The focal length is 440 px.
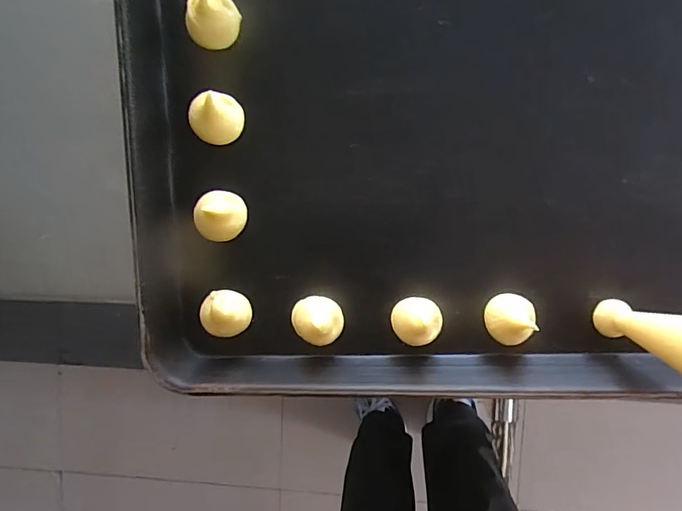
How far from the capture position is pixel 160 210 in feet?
0.856

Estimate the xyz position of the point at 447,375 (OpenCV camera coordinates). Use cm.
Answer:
(6.2, 7.0, 25.4)

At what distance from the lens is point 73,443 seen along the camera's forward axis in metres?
1.193

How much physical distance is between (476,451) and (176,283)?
2.485 feet

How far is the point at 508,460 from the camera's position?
1094 millimetres

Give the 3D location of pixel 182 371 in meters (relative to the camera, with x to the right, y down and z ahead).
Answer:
(-0.093, 0.068, 0.256)

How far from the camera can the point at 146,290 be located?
9.96 inches

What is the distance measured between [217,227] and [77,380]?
120.0cm

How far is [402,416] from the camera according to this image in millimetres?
1111

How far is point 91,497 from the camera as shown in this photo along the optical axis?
1250 mm

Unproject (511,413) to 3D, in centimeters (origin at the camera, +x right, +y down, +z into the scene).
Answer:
(42.8, 39.6, 109.7)

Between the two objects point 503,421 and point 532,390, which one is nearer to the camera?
point 532,390

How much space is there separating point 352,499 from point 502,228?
23.33 inches

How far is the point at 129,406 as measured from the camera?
1294 millimetres

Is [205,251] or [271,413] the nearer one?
[205,251]

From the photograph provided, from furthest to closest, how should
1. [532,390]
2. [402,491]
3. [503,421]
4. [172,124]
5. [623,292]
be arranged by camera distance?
[503,421] > [402,491] > [623,292] > [172,124] > [532,390]

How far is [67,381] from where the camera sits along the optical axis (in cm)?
118.0

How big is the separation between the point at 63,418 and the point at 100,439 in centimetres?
12.8

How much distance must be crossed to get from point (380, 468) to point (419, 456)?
0.321 ft

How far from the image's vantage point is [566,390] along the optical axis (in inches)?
9.47

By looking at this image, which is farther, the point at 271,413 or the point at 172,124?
the point at 271,413

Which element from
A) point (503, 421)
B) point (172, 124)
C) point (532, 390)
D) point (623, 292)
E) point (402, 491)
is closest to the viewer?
point (532, 390)

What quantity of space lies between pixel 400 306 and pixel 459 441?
752mm
